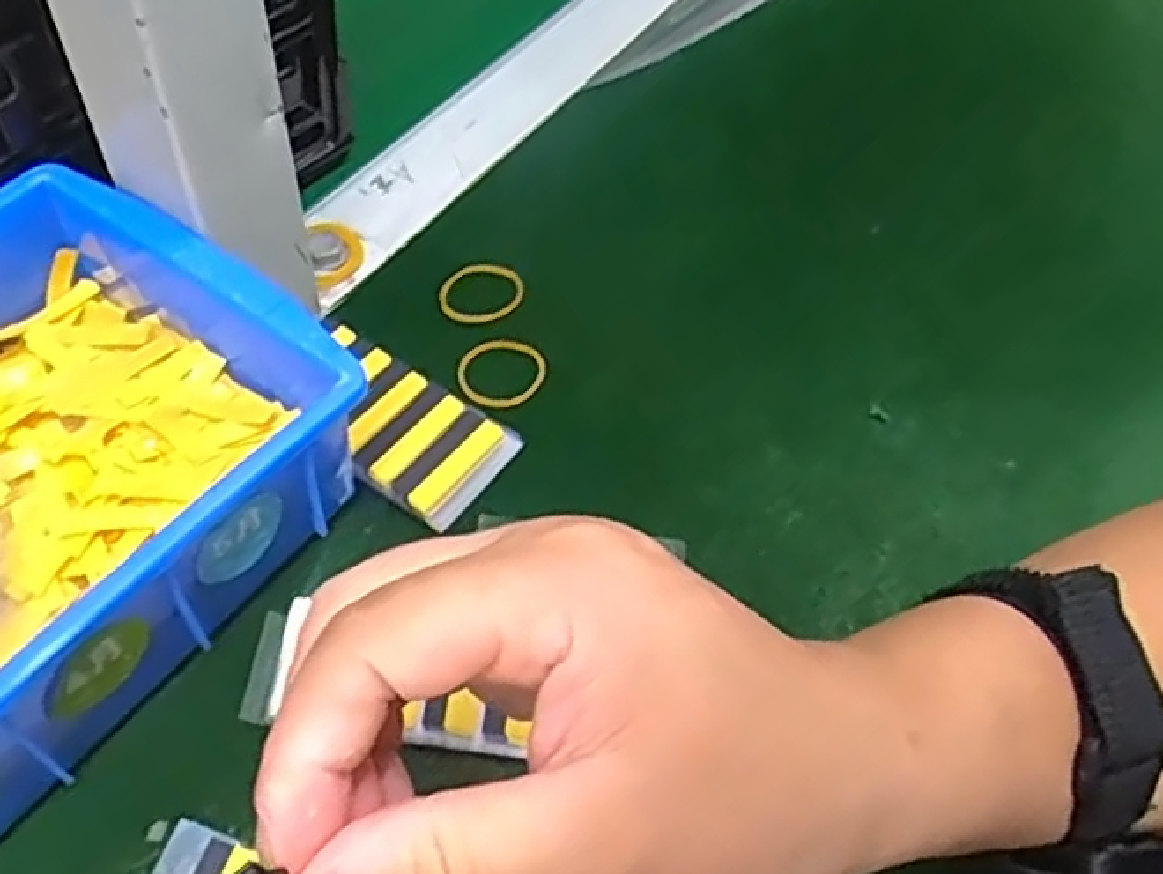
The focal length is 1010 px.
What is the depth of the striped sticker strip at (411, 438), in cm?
34.0
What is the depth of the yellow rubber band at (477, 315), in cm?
37.9
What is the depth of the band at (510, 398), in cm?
35.9
